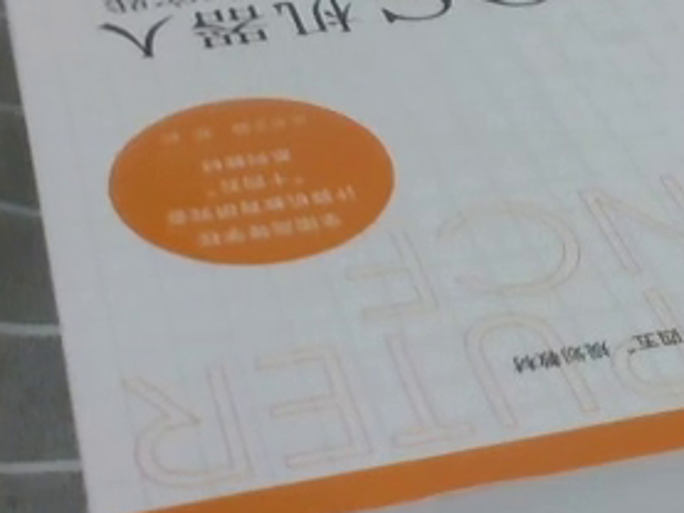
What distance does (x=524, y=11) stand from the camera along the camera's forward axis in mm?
318

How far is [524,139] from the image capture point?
0.923 feet

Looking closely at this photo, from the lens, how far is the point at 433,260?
254 mm

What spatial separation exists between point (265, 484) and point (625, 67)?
0.429 feet

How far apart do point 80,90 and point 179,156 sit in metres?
0.031

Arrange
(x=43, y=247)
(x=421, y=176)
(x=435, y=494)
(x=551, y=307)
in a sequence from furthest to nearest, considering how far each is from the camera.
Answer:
1. (x=43, y=247)
2. (x=421, y=176)
3. (x=551, y=307)
4. (x=435, y=494)

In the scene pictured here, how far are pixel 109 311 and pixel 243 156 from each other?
0.047 meters

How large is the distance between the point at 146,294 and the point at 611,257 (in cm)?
7.9

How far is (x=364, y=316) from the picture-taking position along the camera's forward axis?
243mm

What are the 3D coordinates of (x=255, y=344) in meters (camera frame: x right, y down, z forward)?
(-0.014, 0.014, 0.238)

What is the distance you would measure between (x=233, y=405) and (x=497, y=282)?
0.051 meters

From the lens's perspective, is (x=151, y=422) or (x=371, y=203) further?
(x=371, y=203)

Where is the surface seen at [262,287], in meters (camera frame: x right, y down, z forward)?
(-0.013, 0.005, 0.249)

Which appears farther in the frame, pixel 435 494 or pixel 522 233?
pixel 522 233

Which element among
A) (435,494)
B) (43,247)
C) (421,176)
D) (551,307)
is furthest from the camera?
(43,247)

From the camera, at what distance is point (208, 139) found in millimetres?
282

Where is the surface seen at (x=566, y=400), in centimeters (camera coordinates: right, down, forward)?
(3.4, 2.2, 22.7)

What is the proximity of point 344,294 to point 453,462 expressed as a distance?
0.135 ft

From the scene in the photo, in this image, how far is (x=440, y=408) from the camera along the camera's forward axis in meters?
0.226

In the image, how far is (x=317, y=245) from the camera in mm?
257

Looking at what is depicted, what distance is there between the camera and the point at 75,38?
0.311 m

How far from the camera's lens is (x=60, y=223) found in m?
0.263

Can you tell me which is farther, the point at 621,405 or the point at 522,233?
the point at 522,233
